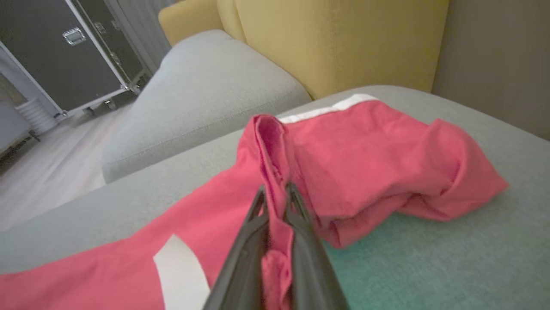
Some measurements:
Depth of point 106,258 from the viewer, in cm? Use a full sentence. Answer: Point 106,258 appears at a camera distance of 17 cm.
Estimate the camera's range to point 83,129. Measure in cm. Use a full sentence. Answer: The z-distance from the camera to point 83,129 is 199 cm.
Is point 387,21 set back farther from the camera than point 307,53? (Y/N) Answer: N.
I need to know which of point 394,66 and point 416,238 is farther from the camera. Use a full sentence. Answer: Of the two, point 394,66 and point 416,238, the farther is point 394,66.
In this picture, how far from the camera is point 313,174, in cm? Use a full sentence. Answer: Point 313,174 has a depth from the camera of 16 cm.
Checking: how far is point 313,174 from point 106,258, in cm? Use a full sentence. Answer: The distance separating point 313,174 and point 106,258 is roughly 18 cm.
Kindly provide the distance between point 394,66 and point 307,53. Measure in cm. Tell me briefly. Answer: Straight-line distance, point 394,66 to point 307,53: 20 cm.
